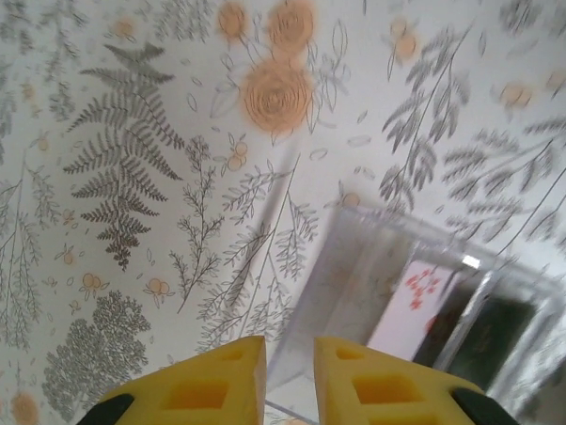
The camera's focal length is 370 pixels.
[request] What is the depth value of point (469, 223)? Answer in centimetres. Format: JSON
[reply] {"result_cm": 20}
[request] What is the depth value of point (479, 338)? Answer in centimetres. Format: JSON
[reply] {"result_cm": 16}
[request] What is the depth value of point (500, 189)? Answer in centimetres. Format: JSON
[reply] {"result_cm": 19}
